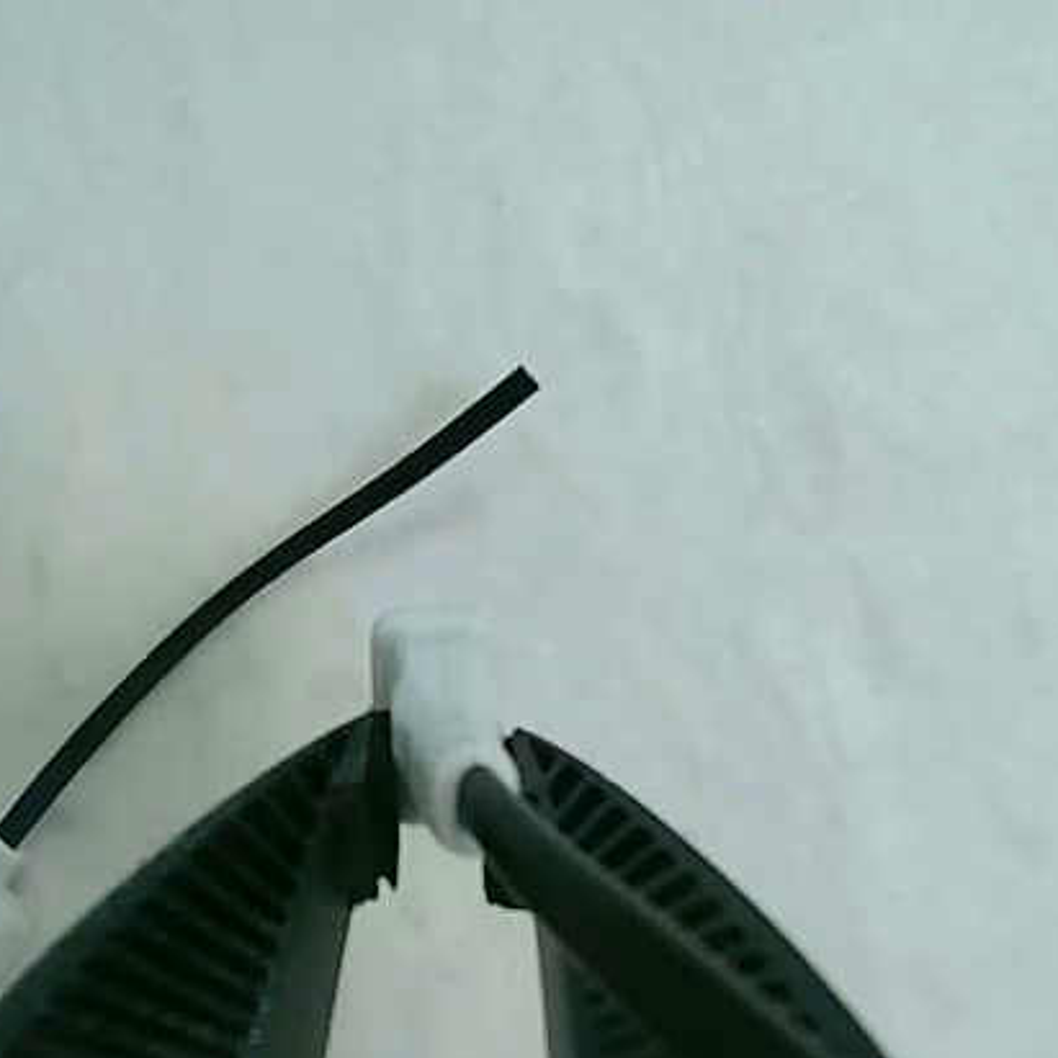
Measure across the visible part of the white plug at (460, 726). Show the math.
True size: about 1.2 cm
Edge pixels: (393, 743), (498, 717)
Size in pixels = sqrt((498 - 393)^2 + (743 - 717)^2) = 108 px
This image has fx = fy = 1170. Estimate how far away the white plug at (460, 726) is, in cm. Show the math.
Depth = focal length * true size / size in pixels = 1170 * 1.2 / 108 = 13.0 cm
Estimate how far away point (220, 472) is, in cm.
22.7
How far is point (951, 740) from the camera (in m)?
0.20
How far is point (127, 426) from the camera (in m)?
0.23
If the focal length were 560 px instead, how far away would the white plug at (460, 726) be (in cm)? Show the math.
Depth = focal length * true size / size in pixels = 560 * 1.2 / 108 = 6.2 cm
